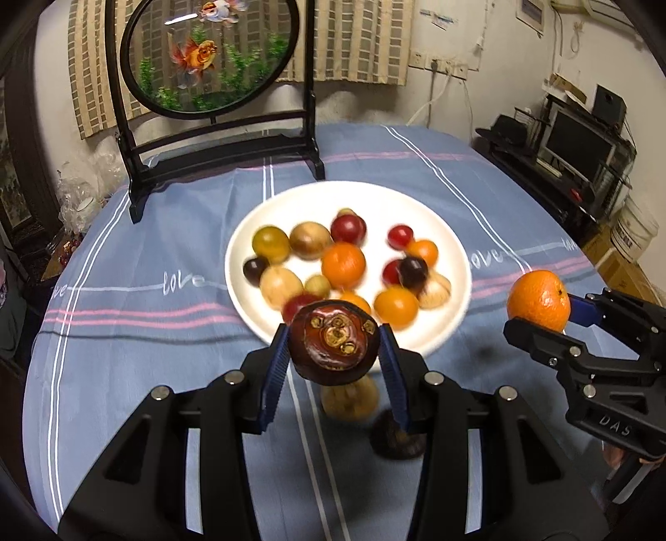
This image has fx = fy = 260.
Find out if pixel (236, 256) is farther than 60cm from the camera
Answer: No.
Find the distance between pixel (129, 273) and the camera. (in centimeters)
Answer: 26
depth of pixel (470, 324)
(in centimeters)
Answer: 23
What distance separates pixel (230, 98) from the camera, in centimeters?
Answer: 34
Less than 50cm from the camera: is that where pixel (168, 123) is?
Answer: No.
